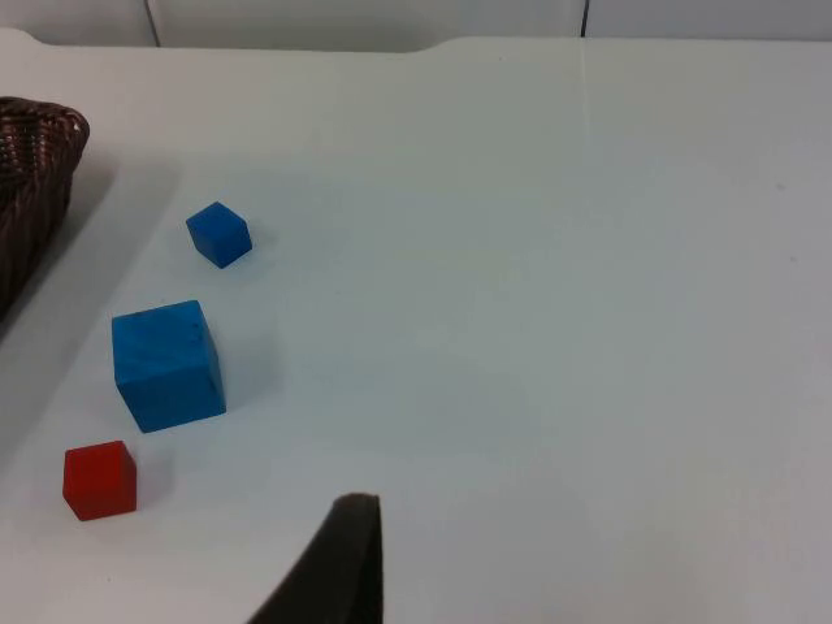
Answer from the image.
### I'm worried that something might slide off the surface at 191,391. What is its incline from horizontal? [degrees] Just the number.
89

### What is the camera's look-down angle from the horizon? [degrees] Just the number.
48

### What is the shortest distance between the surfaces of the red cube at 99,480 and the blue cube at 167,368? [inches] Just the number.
0.9

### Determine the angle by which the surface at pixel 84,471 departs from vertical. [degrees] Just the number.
89

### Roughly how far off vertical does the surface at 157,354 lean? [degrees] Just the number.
88

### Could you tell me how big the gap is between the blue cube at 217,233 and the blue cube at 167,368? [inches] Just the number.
3.1

